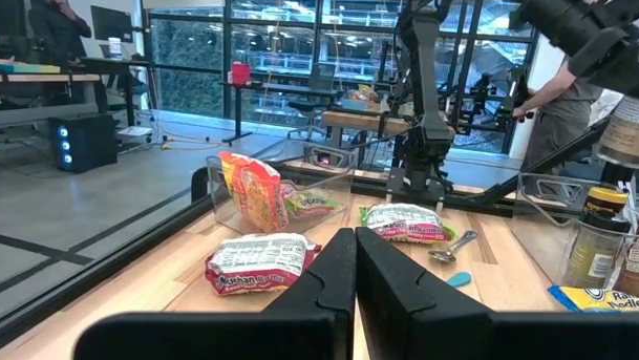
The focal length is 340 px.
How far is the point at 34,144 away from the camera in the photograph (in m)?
3.539

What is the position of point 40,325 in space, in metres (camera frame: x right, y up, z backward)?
(-0.272, -0.143, -0.333)

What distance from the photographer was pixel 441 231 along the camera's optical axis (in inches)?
21.16

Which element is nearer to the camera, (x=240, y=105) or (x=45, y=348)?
(x=45, y=348)

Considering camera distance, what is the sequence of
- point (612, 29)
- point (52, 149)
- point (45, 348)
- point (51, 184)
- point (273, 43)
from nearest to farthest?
point (45, 348)
point (612, 29)
point (51, 184)
point (52, 149)
point (273, 43)

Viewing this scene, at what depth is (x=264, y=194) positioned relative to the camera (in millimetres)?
498

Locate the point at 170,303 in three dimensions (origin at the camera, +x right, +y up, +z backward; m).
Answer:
(-0.166, -0.138, -0.378)

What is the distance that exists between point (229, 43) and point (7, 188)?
296.4 cm

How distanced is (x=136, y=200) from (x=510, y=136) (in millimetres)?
4215

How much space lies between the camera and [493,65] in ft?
13.418

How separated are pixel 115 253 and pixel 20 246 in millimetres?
2231

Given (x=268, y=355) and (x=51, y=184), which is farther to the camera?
(x=51, y=184)

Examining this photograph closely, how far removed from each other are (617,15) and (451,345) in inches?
21.24

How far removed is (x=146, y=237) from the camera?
481mm

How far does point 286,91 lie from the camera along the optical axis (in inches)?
172.52

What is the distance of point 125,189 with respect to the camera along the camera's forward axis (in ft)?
9.805

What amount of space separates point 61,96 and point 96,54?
23.01 inches

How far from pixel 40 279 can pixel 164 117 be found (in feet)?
12.508

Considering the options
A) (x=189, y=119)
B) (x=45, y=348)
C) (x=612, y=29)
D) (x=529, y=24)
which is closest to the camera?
(x=45, y=348)

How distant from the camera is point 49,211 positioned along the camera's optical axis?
98.24 inches

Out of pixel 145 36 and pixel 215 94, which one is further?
pixel 215 94

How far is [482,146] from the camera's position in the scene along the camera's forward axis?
4.294 metres

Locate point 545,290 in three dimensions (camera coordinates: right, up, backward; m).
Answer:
(0.310, -0.152, -0.454)
